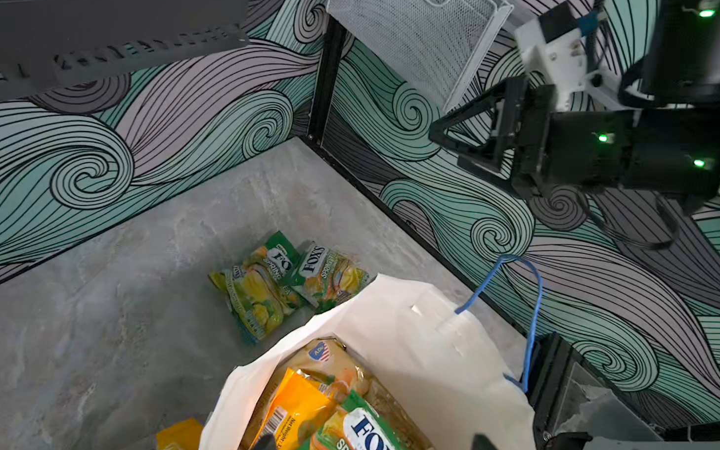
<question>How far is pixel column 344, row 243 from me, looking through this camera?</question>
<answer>About 699 millimetres from the camera.</answer>
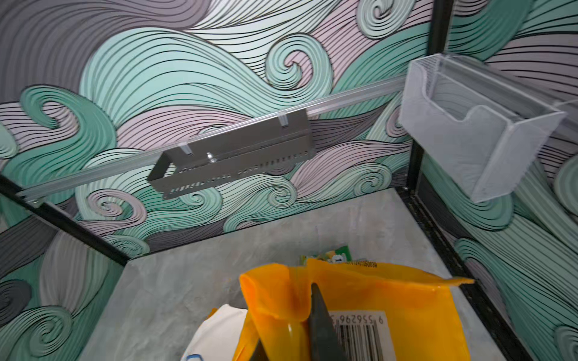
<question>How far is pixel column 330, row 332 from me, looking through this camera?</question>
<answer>About 60 millimetres from the camera.</answer>
